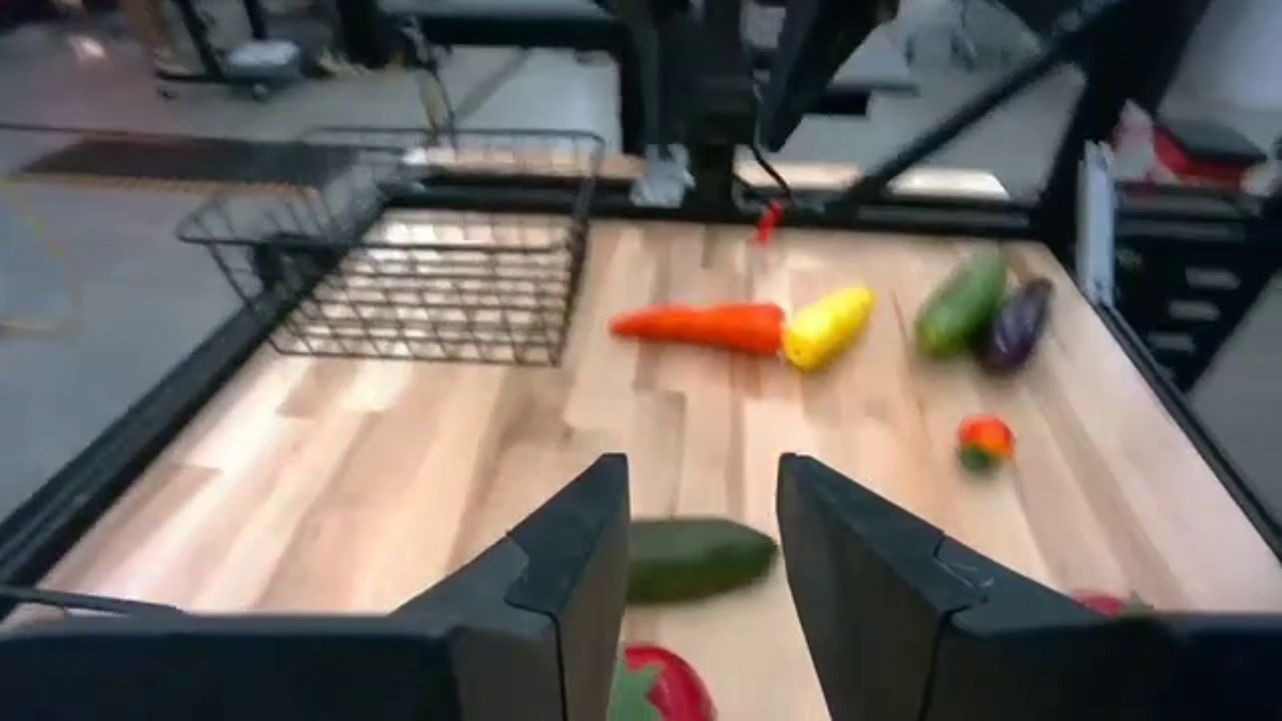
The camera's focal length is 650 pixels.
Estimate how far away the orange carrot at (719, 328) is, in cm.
53.8
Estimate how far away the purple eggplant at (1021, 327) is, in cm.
47.4
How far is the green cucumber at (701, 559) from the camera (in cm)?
34.9
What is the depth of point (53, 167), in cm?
290.4
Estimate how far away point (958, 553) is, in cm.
7.0
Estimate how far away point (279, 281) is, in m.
0.60
